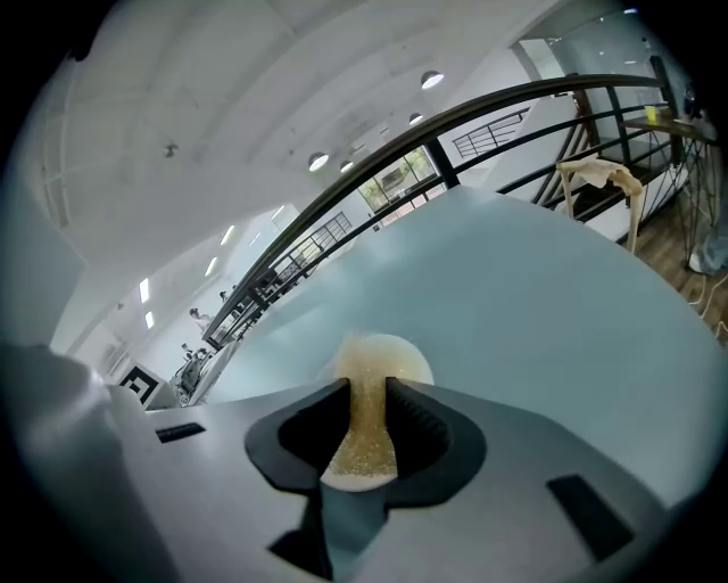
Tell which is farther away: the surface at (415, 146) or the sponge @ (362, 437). the surface at (415, 146)
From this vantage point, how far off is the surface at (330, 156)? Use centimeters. 466.7cm
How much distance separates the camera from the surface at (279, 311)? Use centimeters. 71.2cm
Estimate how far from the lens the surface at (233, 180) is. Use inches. 101.3in
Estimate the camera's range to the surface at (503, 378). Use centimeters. 10.2cm
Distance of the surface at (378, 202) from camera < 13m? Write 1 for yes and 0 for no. 1
